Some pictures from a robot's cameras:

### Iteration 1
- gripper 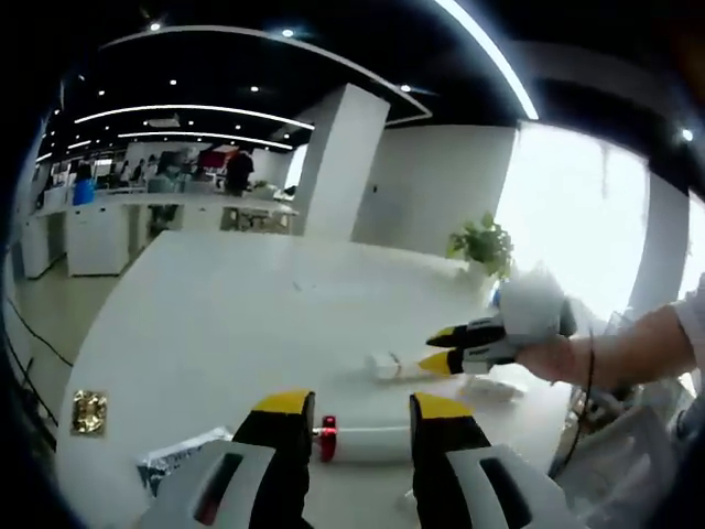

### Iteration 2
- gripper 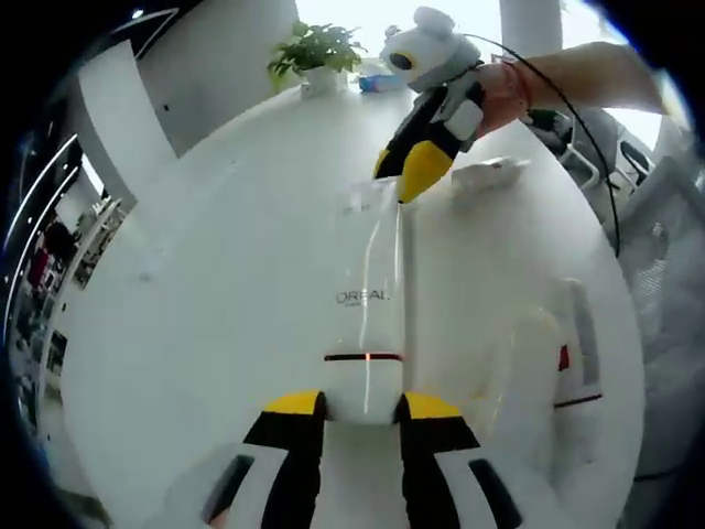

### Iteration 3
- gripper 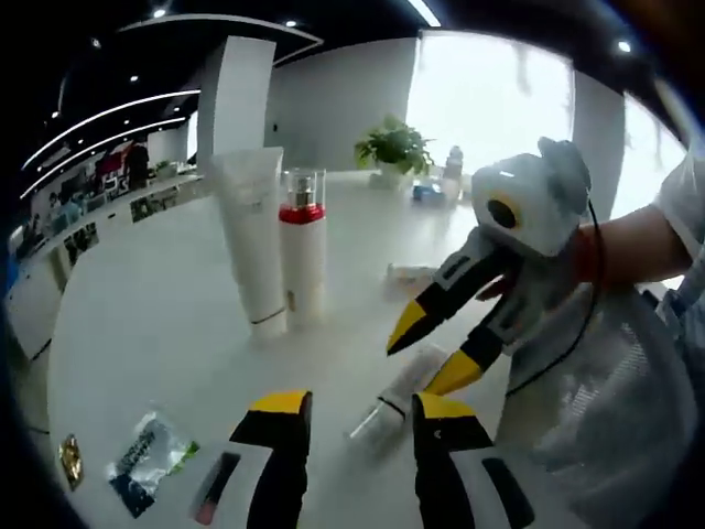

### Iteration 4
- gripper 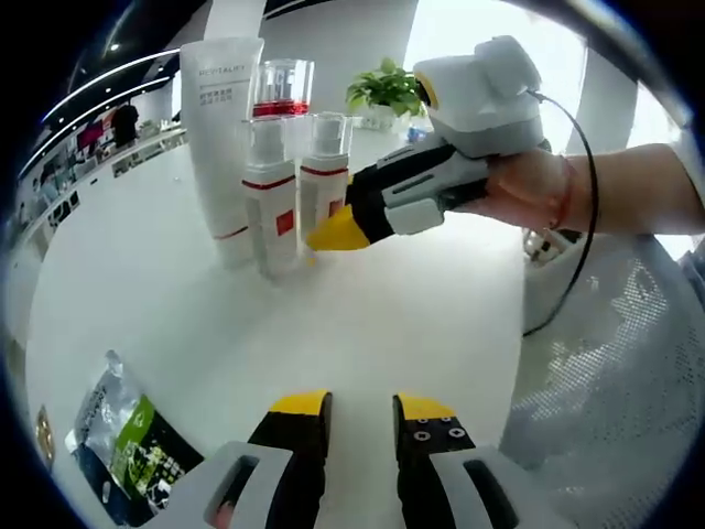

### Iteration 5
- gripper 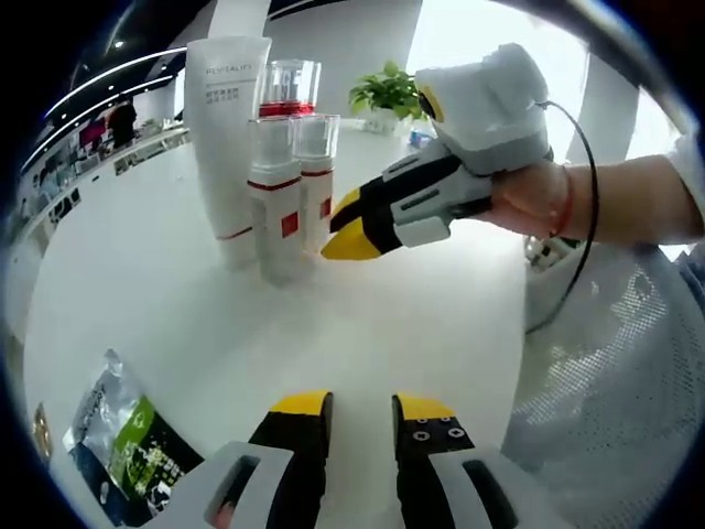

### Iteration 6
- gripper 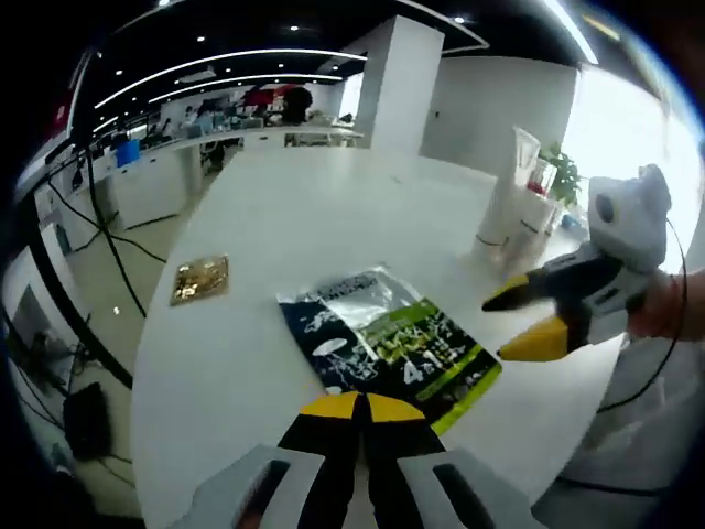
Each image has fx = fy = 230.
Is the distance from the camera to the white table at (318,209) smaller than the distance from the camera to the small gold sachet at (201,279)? No.
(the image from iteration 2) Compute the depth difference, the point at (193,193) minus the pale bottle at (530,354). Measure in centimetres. 21.7 centimetres.
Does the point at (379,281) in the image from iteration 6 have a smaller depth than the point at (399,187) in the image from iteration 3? Yes.
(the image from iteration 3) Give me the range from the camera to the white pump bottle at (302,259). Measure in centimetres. 21.6 centimetres.
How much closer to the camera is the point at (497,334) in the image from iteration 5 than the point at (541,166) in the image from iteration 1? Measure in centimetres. 139.3 centimetres.
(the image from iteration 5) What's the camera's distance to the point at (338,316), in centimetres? 16.4 centimetres.
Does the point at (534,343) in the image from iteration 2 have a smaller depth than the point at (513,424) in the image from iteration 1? Yes.
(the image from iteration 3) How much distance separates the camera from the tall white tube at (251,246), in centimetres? 16.9 centimetres.
